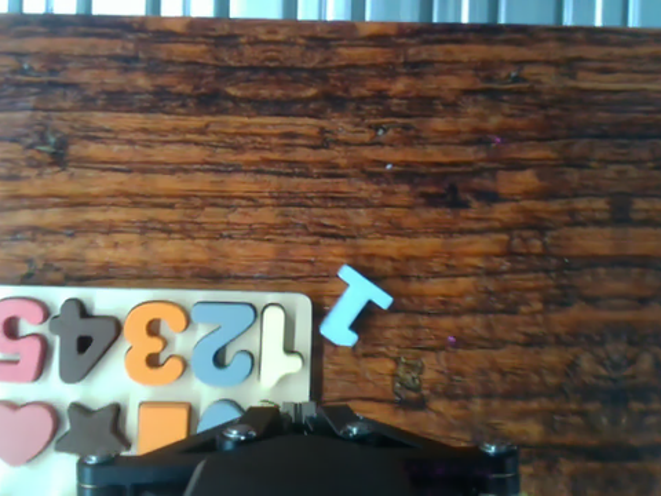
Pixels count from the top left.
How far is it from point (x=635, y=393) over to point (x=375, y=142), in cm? 21.0 cm.
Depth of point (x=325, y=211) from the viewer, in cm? 35.8 cm.
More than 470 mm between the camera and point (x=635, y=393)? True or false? False.
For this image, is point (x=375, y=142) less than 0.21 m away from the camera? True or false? False.
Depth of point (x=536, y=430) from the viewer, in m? 0.368 m.
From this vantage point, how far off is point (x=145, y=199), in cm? 35.3 cm.
